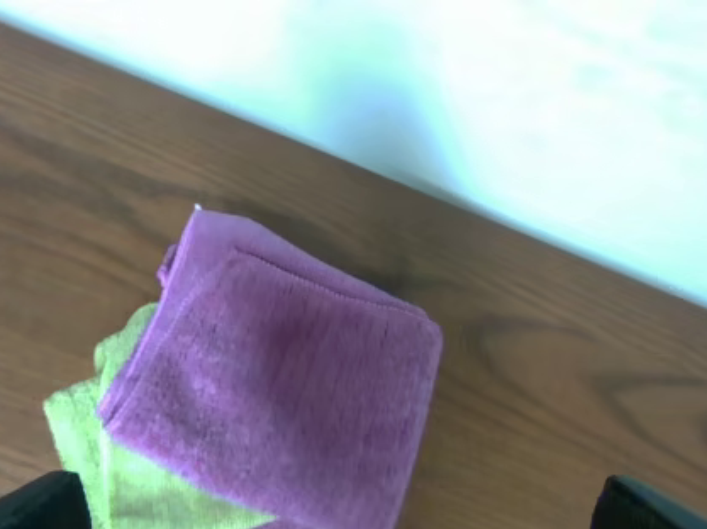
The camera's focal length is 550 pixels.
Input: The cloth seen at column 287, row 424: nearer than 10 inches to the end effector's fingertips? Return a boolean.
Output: true
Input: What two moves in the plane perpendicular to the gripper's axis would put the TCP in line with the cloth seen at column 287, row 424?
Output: left 0.9 inches, down 3.6 inches
